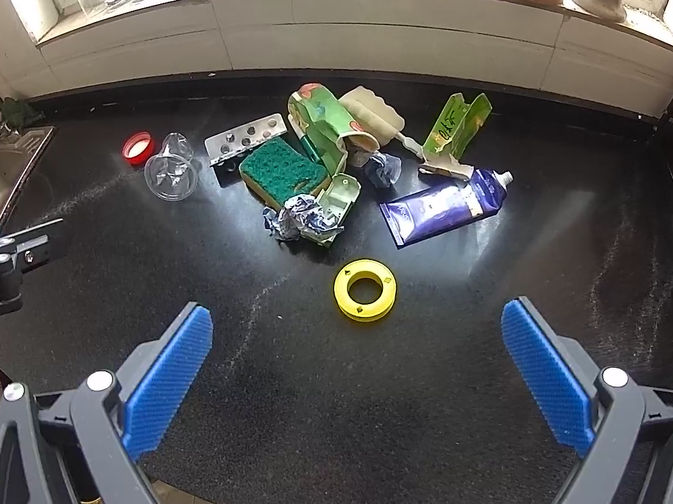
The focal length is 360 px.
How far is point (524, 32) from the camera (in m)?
0.367
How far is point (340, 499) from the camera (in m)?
0.229
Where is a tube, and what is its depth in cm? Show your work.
Pixel: (431, 211)
Endpoints: (443, 185), (458, 226)
Apparent span = √((458 − 443)² + (226 − 185)²) = 44 px
Actual span ≈ 4.9 cm
Distance from the camera = focal length × actual span ÷ apparent span = 360 × 4.9 ÷ 44 = 40.1 cm
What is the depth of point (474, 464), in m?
0.240
